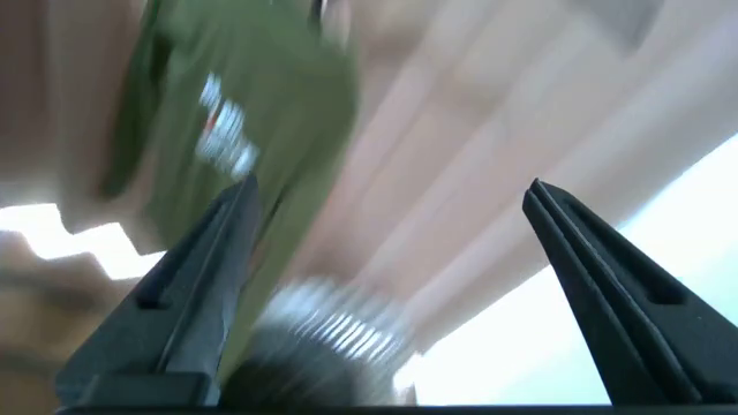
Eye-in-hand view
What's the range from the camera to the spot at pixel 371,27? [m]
0.600 m

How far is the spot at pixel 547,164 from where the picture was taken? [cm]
76.9 cm

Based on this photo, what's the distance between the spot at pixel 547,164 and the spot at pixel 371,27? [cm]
44.7 cm

